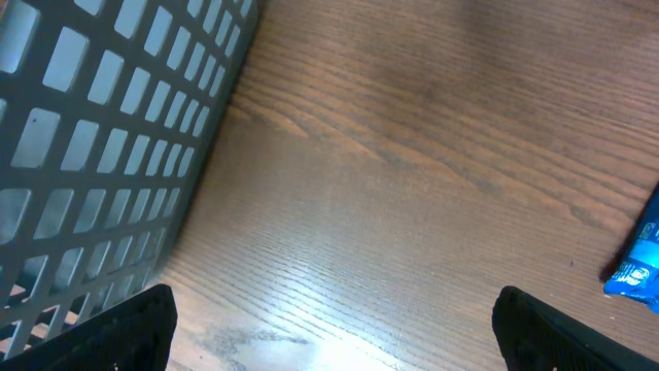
Does the blue packet at x=632, y=282 sit on the left-hand side of the gripper in this picture?
No

